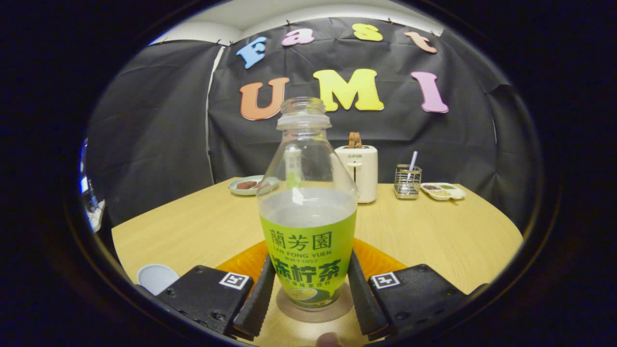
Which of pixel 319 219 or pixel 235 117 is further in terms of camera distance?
pixel 235 117

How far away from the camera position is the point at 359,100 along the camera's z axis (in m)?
0.614

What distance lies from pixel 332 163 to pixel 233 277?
0.103 meters

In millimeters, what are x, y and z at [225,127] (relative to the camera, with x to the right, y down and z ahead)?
(-539, -345, 806)

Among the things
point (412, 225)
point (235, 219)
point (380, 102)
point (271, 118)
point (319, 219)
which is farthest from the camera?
point (271, 118)

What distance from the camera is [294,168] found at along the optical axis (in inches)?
3.48

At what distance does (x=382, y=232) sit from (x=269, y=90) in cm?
89.3

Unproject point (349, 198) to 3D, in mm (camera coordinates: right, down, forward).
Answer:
(22, 15, 90)

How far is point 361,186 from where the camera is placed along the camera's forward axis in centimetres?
41.6

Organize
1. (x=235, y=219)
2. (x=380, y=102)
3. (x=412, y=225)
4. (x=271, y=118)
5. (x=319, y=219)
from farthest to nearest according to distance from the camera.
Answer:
(x=271, y=118)
(x=380, y=102)
(x=235, y=219)
(x=412, y=225)
(x=319, y=219)

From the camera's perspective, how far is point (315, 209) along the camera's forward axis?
0.266 feet

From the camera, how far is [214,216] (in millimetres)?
368

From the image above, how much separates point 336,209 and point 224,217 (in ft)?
1.298

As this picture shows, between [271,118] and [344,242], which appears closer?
[344,242]

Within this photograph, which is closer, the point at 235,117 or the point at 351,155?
the point at 351,155

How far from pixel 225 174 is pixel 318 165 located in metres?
1.002

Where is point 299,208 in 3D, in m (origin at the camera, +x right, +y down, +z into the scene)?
(-0.007, 0.020, 0.081)

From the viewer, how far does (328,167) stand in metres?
0.091

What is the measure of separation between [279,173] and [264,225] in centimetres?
3.9

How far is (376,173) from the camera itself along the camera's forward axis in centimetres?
41.9

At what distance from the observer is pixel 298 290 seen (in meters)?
0.088

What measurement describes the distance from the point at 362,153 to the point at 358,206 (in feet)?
0.553

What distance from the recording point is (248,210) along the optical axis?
412 millimetres
